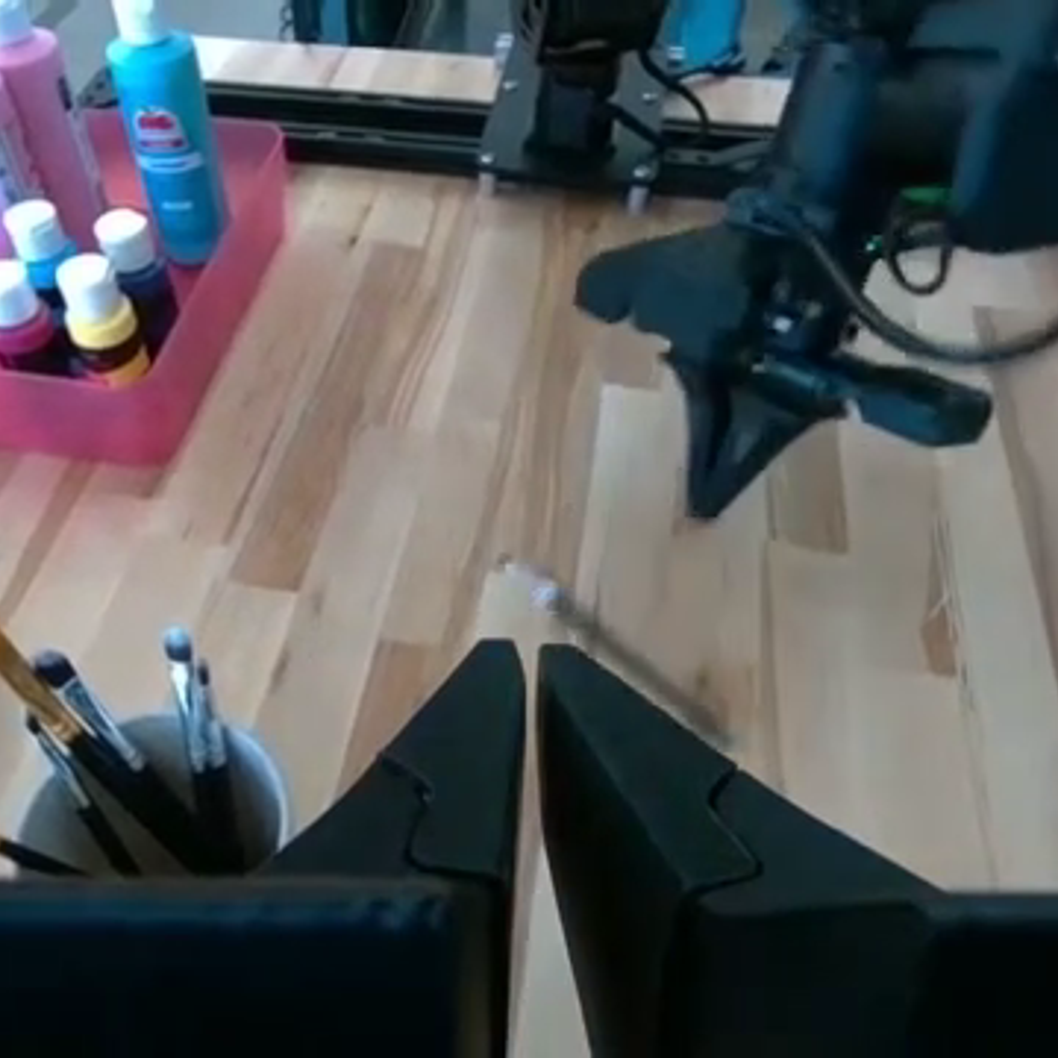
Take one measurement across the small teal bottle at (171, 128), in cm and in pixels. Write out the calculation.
Real size: about 4.7 cm
Edges: (131, 138), (208, 121)
Size in pixels = sqrt((208 - 131)^2 + (138 - 121)^2) = 79 px
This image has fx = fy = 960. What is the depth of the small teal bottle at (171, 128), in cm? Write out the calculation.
Depth = focal length * real size / size in pixels = 960 * 4.7 / 79 = 57.1 cm
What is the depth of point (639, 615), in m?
0.458
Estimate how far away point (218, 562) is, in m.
0.483
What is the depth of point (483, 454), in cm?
52.7
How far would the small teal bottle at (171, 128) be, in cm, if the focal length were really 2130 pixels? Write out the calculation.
Depth = focal length * real size / size in pixels = 2130 * 4.7 / 79 = 126.7 cm
